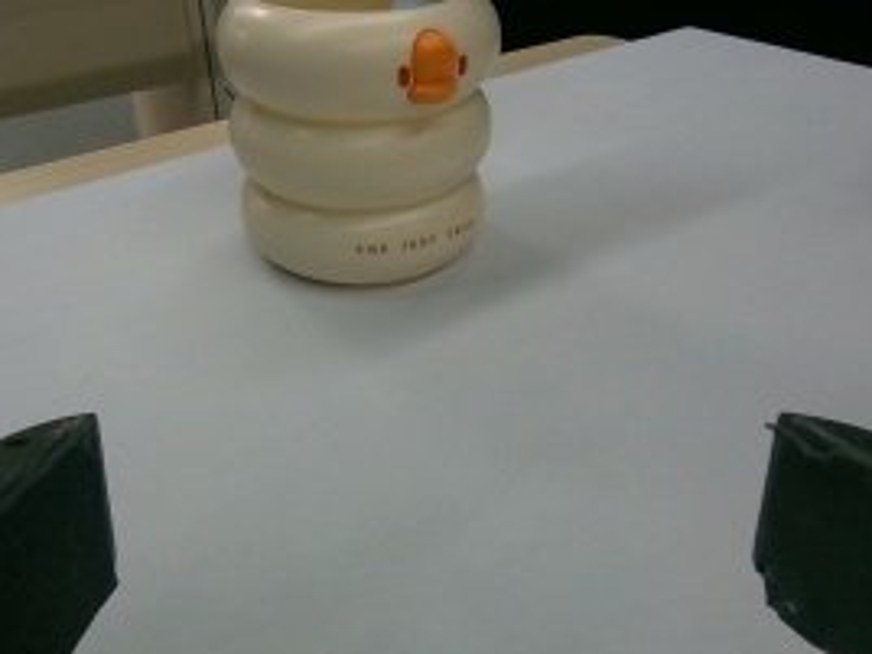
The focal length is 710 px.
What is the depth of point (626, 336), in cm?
26.0
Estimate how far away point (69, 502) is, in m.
0.07
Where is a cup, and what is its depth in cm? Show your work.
Pixel: (362, 141)
Endpoints: (232, 143), (486, 143)
Size in pixels = 486 - 232 = 254 px
Physical size: about 9.6 cm
Distance = focal length * physical size / size in pixels = 710 * 9.6 / 254 = 26.8 cm
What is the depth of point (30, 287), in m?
0.29
